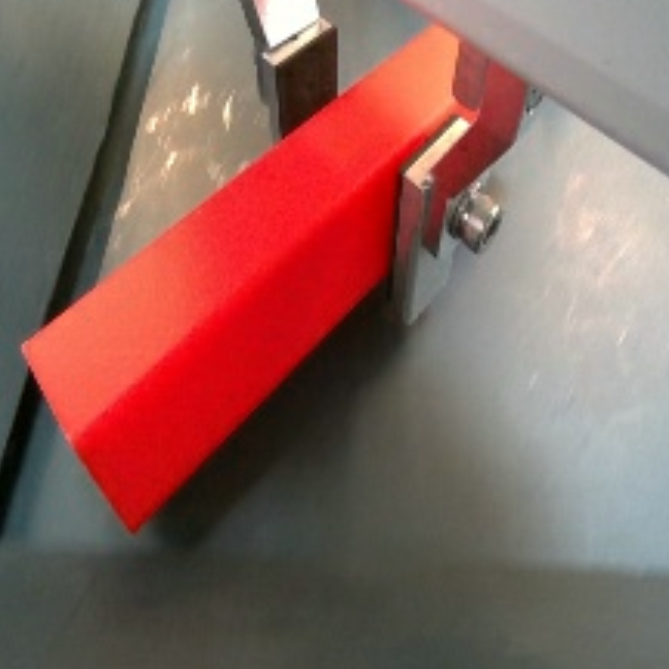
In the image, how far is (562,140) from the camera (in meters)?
0.19

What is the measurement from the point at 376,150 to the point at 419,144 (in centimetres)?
1.3

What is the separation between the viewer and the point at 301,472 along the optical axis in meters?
0.13

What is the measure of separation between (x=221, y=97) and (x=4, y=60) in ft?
0.24

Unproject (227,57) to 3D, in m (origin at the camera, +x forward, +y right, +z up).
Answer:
(0.203, -0.045, 0.089)

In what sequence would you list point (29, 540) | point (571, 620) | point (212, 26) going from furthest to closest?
point (212, 26)
point (29, 540)
point (571, 620)

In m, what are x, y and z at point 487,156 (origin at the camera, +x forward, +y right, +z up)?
(0.123, 0.039, 0.034)

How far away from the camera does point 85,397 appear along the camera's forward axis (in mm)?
97

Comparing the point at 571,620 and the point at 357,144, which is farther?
the point at 357,144

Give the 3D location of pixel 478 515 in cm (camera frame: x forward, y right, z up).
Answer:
(12.8, 3.8, -3.6)

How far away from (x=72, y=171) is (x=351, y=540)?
12.4 cm

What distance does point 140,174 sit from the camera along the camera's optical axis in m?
0.17

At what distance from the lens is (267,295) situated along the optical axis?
0.377ft

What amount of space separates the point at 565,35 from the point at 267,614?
0.09m

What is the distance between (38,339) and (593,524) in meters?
0.14

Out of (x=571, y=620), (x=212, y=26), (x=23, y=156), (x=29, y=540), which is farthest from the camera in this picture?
(x=212, y=26)

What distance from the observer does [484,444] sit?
13.6cm

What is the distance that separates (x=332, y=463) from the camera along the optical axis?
133 mm

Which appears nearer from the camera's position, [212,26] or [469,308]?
[469,308]

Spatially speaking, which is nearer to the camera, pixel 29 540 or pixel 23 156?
pixel 29 540

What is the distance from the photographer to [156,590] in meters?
0.10

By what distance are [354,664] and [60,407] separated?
68 mm

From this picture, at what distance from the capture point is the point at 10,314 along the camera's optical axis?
131 millimetres
